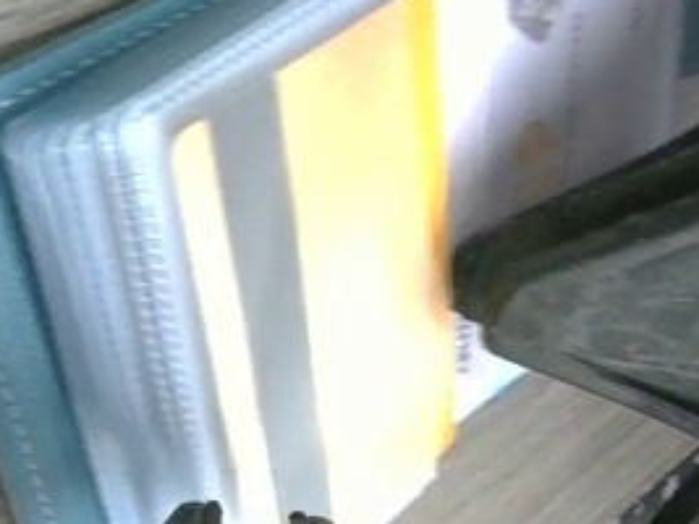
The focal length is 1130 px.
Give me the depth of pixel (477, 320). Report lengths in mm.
194 mm
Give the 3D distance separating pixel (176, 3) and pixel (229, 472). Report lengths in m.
0.06 m
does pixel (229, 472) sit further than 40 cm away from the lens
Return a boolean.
false
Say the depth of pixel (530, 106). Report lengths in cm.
20 cm
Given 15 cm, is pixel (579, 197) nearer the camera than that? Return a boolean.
false
